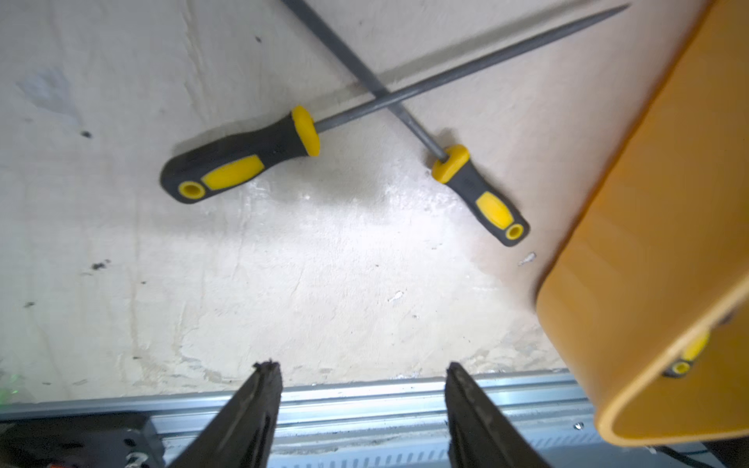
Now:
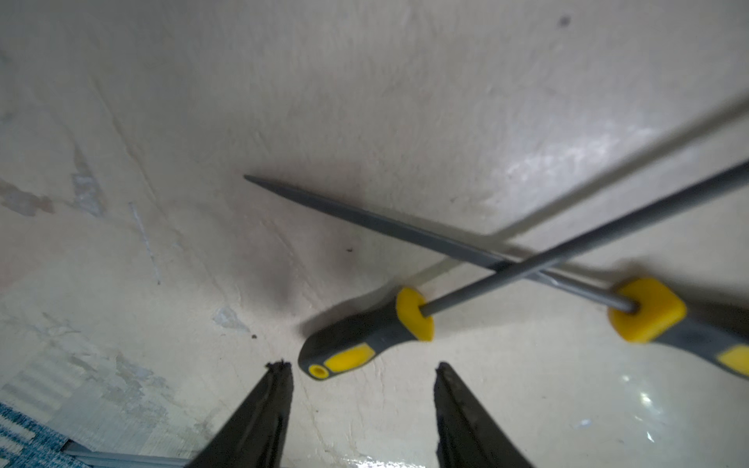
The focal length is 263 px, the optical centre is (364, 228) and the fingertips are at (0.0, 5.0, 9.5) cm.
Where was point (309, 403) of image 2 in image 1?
[136, 268]
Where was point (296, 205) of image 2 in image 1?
out of view
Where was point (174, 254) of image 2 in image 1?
out of view
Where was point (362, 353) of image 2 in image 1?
[250, 166]
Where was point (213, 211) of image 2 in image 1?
out of view
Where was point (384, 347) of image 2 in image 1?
[274, 161]
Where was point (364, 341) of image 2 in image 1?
[254, 153]
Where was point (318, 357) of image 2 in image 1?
[195, 170]
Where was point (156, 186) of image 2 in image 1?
out of view
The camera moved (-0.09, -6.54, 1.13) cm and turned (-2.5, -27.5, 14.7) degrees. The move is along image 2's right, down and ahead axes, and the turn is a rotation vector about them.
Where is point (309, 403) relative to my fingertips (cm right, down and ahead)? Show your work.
Same point in image 1: (136, 268)
Lens distortion: small
Corrected for the turn = (136, 268) rotated by (2.5, 27.5, -14.7) degrees = (312, 279)
Parallax in y = 279 - 403 = -124 px
Pixels from centre = 279 - 228 = 51 px
Depth = (focal length * move down - pixels from centre * move ahead) / parallax = (263 * (-6.54) - 51 * 1.13) / (-124) = (-1720.02 - 57.63) / (-124) = -1777.65 / (-124) = 14.3 cm
Right of the camera: about -3.0 cm
Down from the camera: about 8.9 cm
From the fingertips = (right, down, depth) - fingertips = (-3.0, 8.9, 14.3) - (0.0, 5.0, 9.5) = (-3.0, 3.9, 4.8) cm
Would the fingertips close on that exact spot? no
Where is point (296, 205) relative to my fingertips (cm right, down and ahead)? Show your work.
Same point in image 1: out of view, so can't triangulate
Depth: about 8.0 cm
Right of the camera = (x - centre x) * depth / focal length = (296 - 364) * 8.0 / 263 = -2.1 cm
Down from the camera = (y - centre y) * depth / focal length = (205 - 228) * 8.0 / 263 = -0.7 cm
From the fingertips = (right, down, depth) - fingertips = (-2.1, -0.7, 8.0) - (0.0, 5.0, 9.5) = (-2.1, -5.7, -1.5) cm
Would the fingertips close on that exact spot? no
